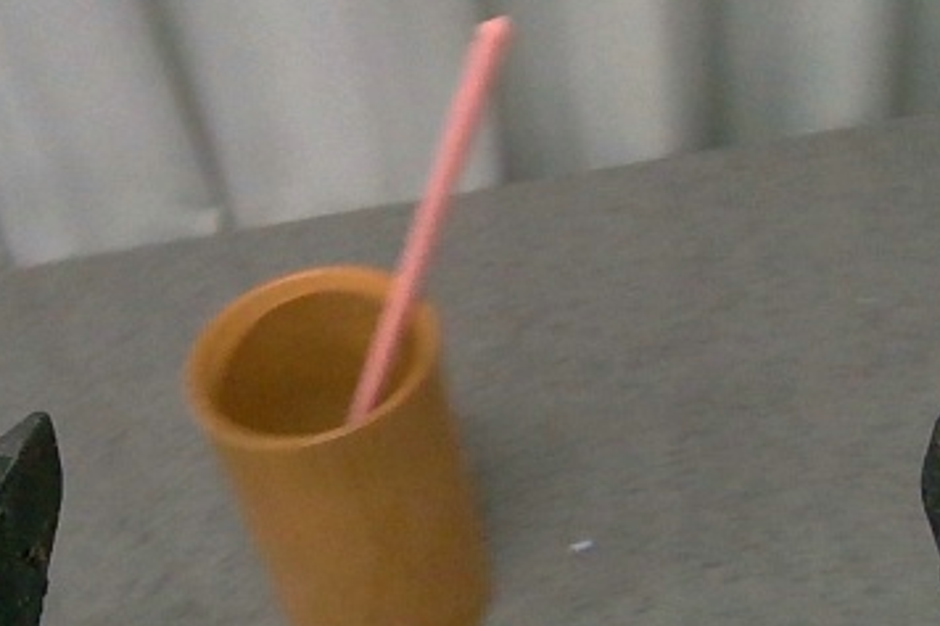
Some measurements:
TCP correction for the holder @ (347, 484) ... 20 millimeters to the left / 161 millimeters down
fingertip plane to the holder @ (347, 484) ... 156 millimeters
